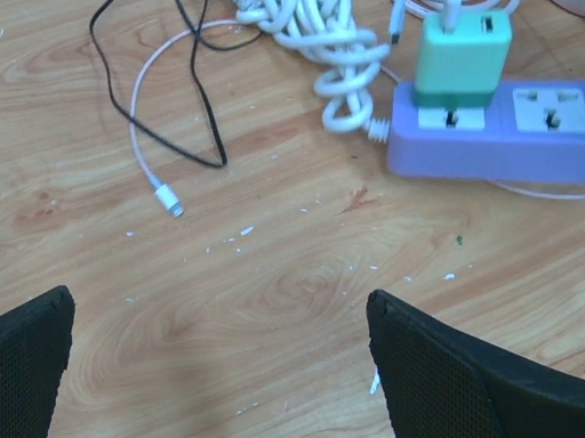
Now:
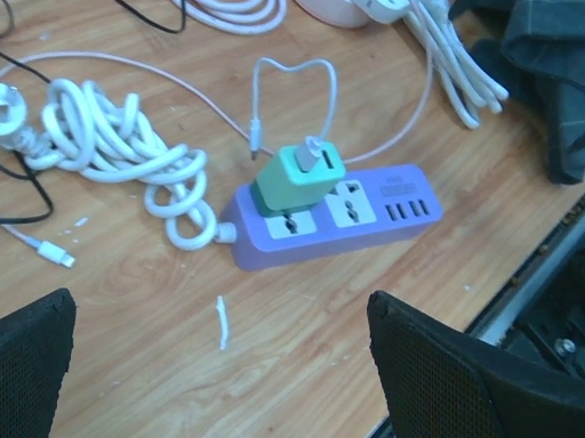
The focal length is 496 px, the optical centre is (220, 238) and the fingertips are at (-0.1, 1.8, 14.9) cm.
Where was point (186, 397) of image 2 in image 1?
[323, 436]
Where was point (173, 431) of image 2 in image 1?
out of view
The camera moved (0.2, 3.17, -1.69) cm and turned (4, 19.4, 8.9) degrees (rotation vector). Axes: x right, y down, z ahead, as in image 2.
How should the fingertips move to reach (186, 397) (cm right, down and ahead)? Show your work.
In image 1: (323, 436)
Lens distortion: small
Without the rotation = (323, 436) rotated by (-4, -19.4, -8.9) degrees = (187, 467)
Parallax in y = 467 - 397 = 70 px
Pixels from centre = 467 - 238 = 229 px
Depth = (focal length * move down - pixels from centre * move ahead) / parallax = (496 * 3.17 - 229 * (-1.69)) / 70 = (1572.32 - (-387.01)) / 70 = 1959.33 / 70 = 28.0 cm
Right of the camera = (x - centre x) * depth / focal length = (186 - 220) * 28.0 / 496 = -1.9 cm
Down from the camera = (y - centre y) * depth / focal length = (397 - 238) * 28.0 / 496 = 9.0 cm
From the fingertips = (right, down, depth) - fingertips = (-1.9, 9.0, 28.0) - (-0.1, 1.8, 14.9) = (-1.8, 7.2, 13.1) cm
If I closed now, would that point be between the fingertips? no
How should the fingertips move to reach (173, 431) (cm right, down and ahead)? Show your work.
In image 1: out of view, so can't triangulate
Depth by eye ~ 26.9 cm
Right of the camera = (x - centre x) * depth / focal length = (173 - 220) * 26.9 / 496 = -2.5 cm
Down from the camera = (y - centre y) * depth / focal length = (431 - 238) * 26.9 / 496 = 10.5 cm
From the fingertips = (right, down, depth) - fingertips = (-2.5, 10.5, 26.9) - (-0.1, 1.8, 14.9) = (-2.4, 8.7, 12.0) cm
If I closed now, would that point be between the fingertips? no
